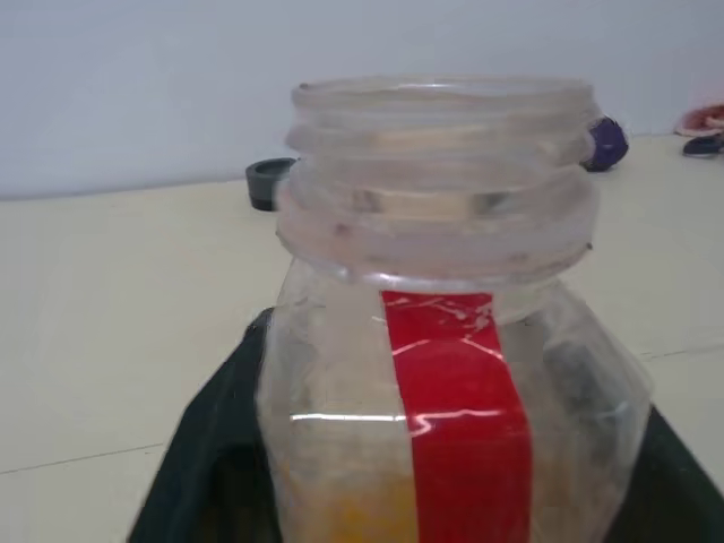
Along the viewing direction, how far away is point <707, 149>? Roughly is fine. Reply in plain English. Estimated at 21 in.
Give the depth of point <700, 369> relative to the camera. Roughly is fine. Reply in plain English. Approximately 9 in.
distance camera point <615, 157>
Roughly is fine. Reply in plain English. I'd say 18 in.
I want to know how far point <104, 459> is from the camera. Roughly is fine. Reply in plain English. Looks like 8 in.
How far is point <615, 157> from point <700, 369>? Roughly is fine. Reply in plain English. ~12 in
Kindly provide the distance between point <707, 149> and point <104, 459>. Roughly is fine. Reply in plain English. That's roughly 26 in.
